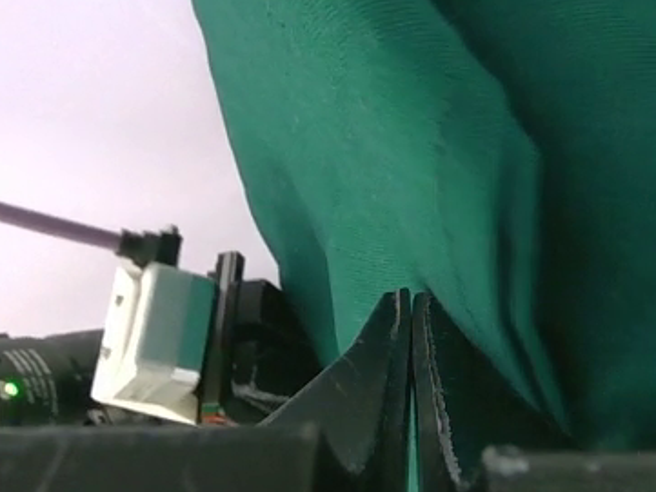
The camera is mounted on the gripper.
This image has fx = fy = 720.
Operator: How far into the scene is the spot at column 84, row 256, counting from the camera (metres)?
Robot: Approximately 0.875 m.
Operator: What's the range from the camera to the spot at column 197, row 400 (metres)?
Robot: 0.299 m, roughly.
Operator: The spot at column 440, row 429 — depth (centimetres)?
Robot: 7.8 cm from the camera.
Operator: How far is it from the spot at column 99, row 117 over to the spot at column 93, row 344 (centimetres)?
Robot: roughly 48.9 cm
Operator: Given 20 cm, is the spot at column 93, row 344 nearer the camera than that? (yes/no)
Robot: No.
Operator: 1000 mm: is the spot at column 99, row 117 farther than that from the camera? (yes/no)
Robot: No.
